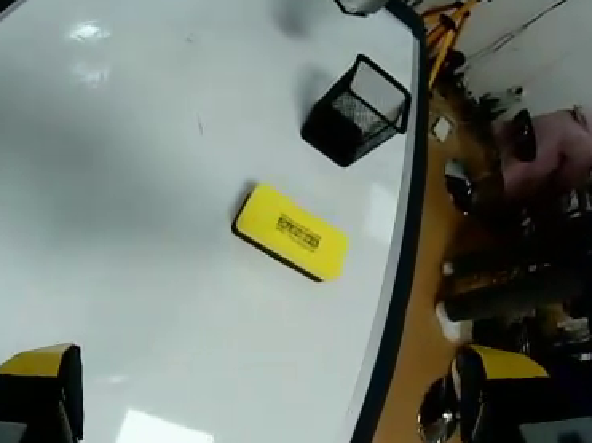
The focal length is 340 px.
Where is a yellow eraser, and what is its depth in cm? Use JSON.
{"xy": [272, 222], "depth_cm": 30.1}
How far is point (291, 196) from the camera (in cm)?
35.0
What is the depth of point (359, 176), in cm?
40.4
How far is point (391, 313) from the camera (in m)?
0.358
